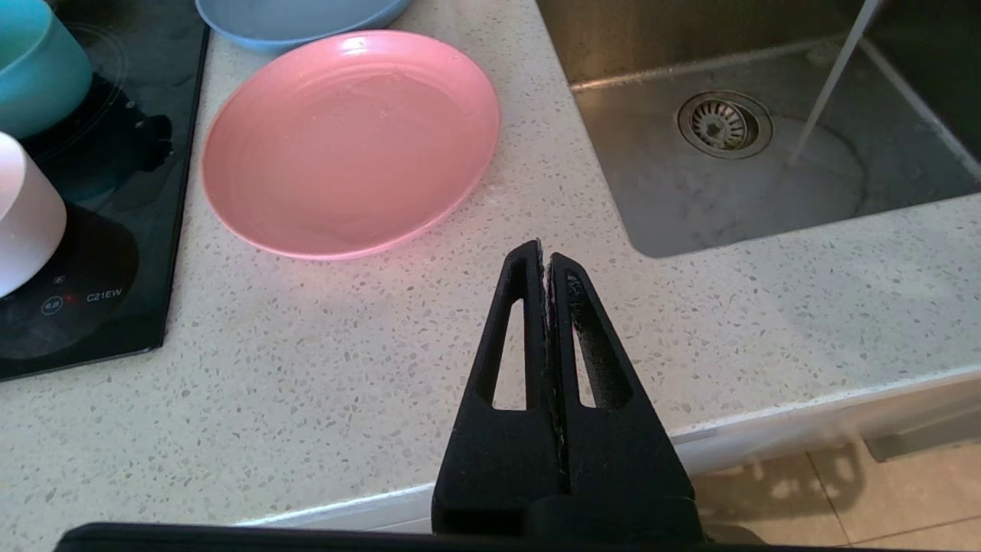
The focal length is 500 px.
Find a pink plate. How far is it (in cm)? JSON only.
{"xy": [352, 139], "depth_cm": 36.4}
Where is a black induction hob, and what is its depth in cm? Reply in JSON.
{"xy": [83, 317], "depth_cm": 30.6}
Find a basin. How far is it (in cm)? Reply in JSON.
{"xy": [696, 73], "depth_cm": 66.9}
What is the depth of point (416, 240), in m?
0.312
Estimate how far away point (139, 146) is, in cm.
37.8
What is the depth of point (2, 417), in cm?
28.2
